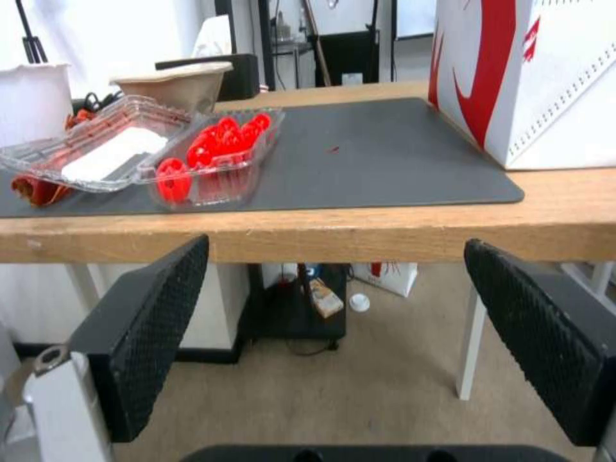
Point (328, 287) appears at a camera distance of 1.37m.
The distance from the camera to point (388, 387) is 1.06m.
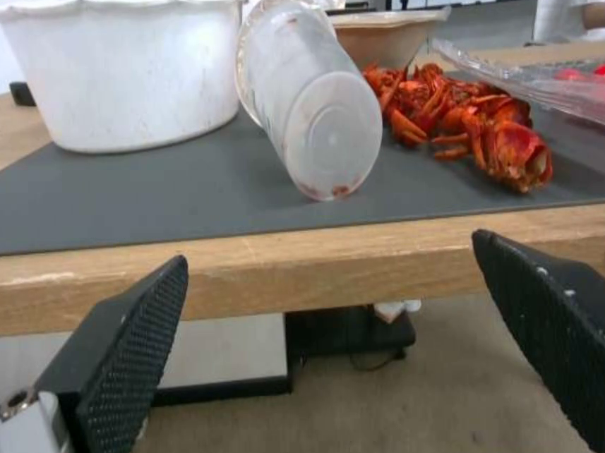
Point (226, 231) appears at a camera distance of 0.18m.
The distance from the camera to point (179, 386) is 1.06m.
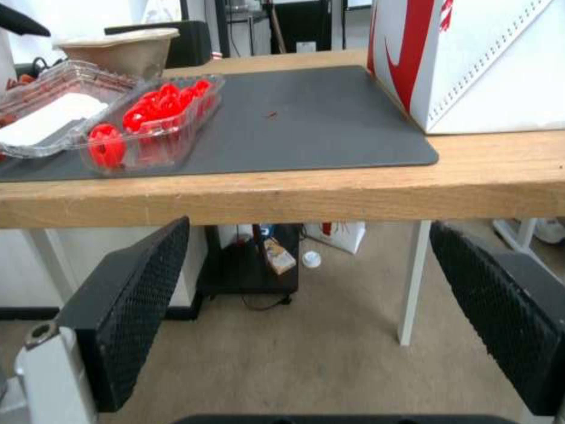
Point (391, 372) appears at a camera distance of 0.98m.
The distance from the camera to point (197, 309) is 1.20m.
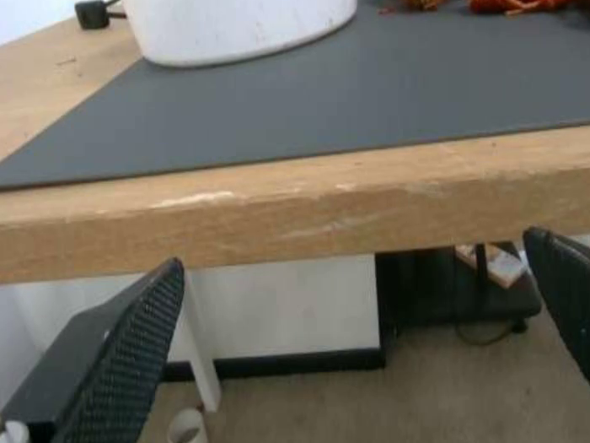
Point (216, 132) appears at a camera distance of 0.20m.
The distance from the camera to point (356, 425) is 0.96m.
